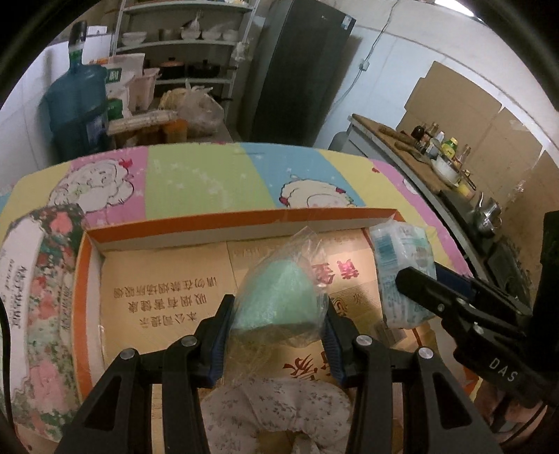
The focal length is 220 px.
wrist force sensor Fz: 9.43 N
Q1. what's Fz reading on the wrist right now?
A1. 9.43 N

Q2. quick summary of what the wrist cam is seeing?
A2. A black gripper is over an orange-rimmed cardboard tray holding plastic-wrapped items, on a colorful patterned tablecloth in a kitchen-like room.

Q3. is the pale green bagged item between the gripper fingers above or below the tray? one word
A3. Above

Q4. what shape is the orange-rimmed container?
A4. It's rectangular.

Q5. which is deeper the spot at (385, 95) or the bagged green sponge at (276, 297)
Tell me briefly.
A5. the spot at (385, 95)

